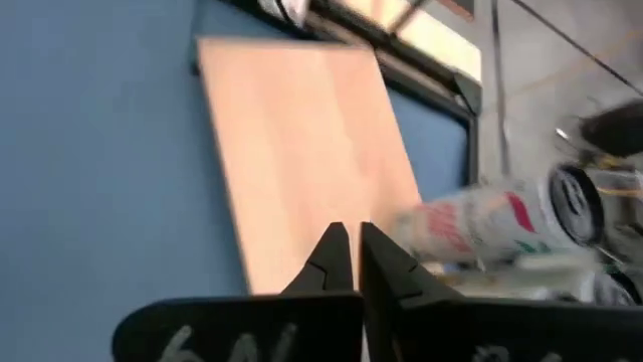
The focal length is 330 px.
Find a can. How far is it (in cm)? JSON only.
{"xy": [512, 217], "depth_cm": 21.0}
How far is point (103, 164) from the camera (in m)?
0.252
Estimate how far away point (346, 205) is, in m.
0.296
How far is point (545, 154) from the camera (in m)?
2.120
